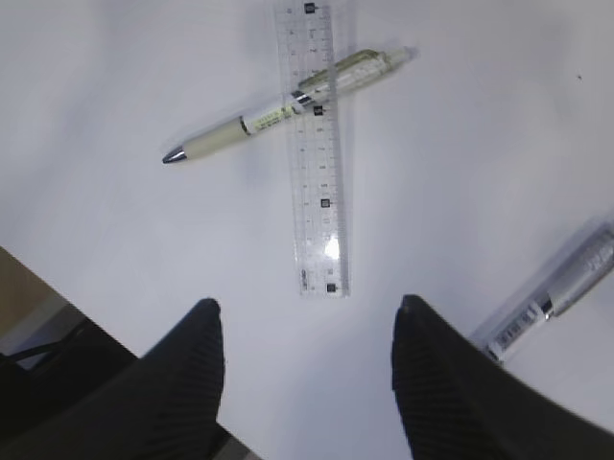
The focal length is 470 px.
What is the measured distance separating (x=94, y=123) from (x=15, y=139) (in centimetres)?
5.8

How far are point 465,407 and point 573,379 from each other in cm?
22.4

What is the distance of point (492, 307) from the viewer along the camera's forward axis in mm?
257

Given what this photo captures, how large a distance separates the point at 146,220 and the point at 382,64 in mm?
168

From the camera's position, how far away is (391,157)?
0.26 m

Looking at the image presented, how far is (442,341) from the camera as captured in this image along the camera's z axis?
0.09m

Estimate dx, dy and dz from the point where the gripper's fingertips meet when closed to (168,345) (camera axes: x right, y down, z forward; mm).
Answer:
(-26, 1, -29)

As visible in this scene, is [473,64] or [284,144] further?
[284,144]

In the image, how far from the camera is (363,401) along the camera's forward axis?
28.0 centimetres

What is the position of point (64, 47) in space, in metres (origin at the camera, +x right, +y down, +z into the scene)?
(-0.148, -0.099, 0.287)

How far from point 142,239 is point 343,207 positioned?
128 millimetres

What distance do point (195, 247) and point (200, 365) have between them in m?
0.20

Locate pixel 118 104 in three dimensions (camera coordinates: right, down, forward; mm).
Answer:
(-115, -64, 285)

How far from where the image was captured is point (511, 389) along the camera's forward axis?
7.7 centimetres

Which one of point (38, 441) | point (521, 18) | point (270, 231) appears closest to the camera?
point (38, 441)

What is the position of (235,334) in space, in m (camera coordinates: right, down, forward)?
(-0.045, 0.076, 0.290)

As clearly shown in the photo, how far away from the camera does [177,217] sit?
0.29 metres

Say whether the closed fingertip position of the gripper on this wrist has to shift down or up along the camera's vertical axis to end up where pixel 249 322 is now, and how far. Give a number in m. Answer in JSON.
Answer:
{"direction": "down", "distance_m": 0.042}

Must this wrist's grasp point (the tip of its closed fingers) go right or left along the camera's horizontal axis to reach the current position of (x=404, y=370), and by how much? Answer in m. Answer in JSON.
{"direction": "right", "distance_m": 0.023}

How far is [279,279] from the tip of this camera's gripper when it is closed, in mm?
160

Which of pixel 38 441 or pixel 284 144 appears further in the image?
pixel 284 144

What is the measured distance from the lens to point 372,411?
0.28 m

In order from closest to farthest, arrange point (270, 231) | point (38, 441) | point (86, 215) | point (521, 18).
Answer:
1. point (38, 441)
2. point (521, 18)
3. point (270, 231)
4. point (86, 215)

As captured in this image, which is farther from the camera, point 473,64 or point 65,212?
point 65,212

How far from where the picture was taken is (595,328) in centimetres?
24.9

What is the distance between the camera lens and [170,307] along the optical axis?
29.6 centimetres

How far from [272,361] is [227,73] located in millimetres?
173
